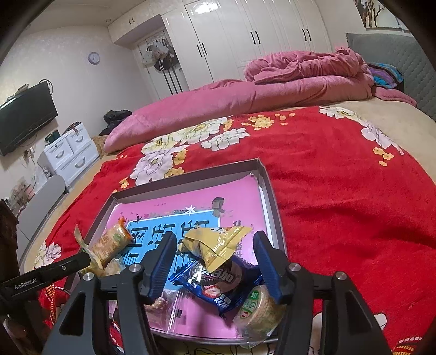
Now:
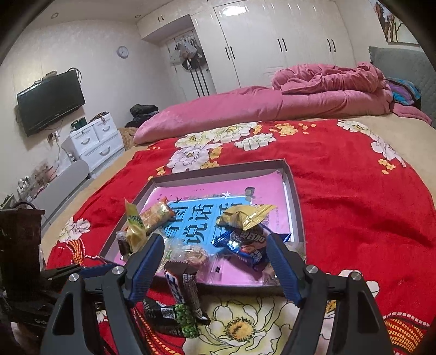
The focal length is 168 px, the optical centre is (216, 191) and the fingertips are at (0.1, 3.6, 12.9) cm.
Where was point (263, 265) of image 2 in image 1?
[234, 311]
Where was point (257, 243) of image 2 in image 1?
[223, 284]
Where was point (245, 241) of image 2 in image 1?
[209, 279]
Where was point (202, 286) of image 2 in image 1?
[160, 337]
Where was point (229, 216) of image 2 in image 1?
[191, 242]
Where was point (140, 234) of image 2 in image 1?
[94, 267]
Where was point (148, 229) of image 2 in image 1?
[106, 259]
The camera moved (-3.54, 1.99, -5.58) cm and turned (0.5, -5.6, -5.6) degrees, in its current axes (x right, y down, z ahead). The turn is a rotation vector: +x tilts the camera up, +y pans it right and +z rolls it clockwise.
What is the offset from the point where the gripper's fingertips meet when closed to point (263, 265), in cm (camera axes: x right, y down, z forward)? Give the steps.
Same point in image 1: (234, 311)
Lens distortion: too large to triangulate
Estimated depth ~ 16.2 cm
Right of the camera ~ 5.1 cm
Down from the camera ~ 7.9 cm
Offset = (right, down, depth) - fingertips = (5.1, 7.9, 16.2) - (0.1, 3.6, 12.9) = (5.0, 4.3, 3.3) cm
Would the fingertips close on that exact spot? no
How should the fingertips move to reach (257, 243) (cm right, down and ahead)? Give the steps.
Same point in image 1: (223, 284)
Lens distortion: too large to triangulate
Estimated depth ~ 17.7 cm
Right of the camera ~ 4.6 cm
Down from the camera ~ 5.9 cm
Offset = (right, down, depth) - fingertips = (4.6, 5.9, 17.7) - (0.1, 3.6, 12.9) = (4.5, 2.3, 4.8) cm
Would the fingertips close on that exact spot? no
